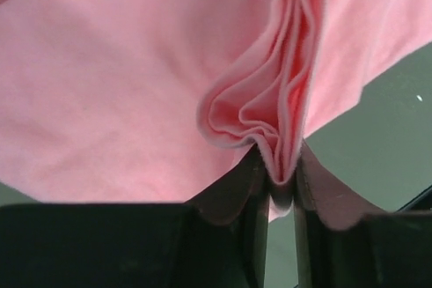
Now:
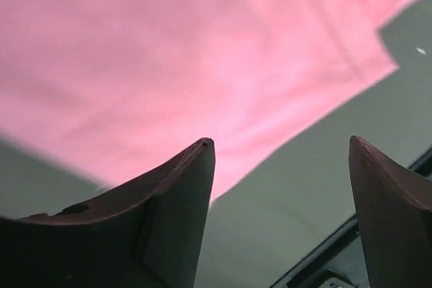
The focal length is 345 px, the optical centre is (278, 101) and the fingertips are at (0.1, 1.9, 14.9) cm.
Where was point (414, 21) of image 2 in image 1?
[418, 70]
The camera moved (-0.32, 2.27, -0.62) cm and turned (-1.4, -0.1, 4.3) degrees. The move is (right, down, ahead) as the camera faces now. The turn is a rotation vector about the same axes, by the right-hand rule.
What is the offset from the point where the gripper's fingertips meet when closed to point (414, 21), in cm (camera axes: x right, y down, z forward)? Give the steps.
Same point in image 1: (418, 70)
Lens distortion: small
Corrected for the turn = (418, 70) rotated by (1.4, 0.1, -4.3) degrees = (416, 51)
Shift in y = 51 - 21 = 30 px
Pixels from centre = 51 - 101 = -50 px
Depth = (focal length * move down - pixels from centre * move ahead) / shift = (345 * 2.27 - (-50) * (-0.62)) / 30 = (783.15 - 31) / 30 = 752.15 / 30 = 25.1 cm
Right of the camera = (x - centre x) * depth / focal length = (414 - 278) * 25.1 / 345 = 9.9 cm
Down from the camera = (y - centre y) * depth / focal length = (21 - 101) * 25.1 / 345 = -5.8 cm
Offset = (right, down, depth) - fingertips = (9.9, -5.8, 25.1) - (0.1, 1.9, 14.9) = (9.8, -7.7, 10.2) cm
Between the fingers? no
